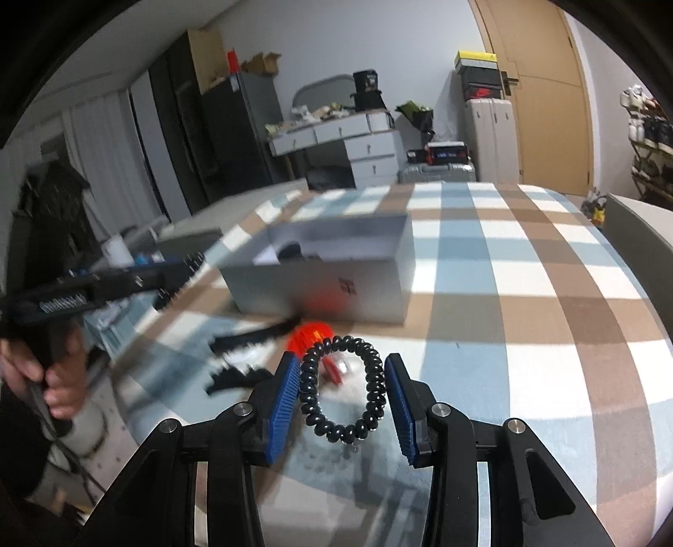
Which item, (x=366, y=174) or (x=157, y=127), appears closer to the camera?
(x=366, y=174)

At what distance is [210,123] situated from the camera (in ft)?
5.61

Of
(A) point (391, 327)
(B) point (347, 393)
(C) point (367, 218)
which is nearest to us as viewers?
(B) point (347, 393)

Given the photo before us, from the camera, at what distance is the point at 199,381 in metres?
0.20

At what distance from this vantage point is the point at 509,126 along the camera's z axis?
1.10 metres

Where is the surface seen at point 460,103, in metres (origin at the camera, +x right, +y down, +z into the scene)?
(0.917, -1.476, 1.477)

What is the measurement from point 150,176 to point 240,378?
344.8 cm

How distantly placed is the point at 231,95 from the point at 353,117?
3.479 ft

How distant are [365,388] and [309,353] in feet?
0.20

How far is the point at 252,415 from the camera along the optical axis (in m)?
0.07

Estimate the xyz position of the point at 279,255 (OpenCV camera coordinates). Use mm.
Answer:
(-74, -43, 295)

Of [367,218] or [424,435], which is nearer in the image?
[424,435]

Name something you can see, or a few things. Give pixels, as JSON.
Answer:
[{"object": "red round badge", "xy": [310, 336]}, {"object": "black spiral hair tie", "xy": [373, 387]}]

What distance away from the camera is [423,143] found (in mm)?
1696

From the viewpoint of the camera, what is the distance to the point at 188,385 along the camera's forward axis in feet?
0.66

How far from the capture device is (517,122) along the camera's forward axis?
136.5 centimetres

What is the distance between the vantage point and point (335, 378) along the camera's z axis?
17.1 cm

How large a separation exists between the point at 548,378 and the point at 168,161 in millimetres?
3315
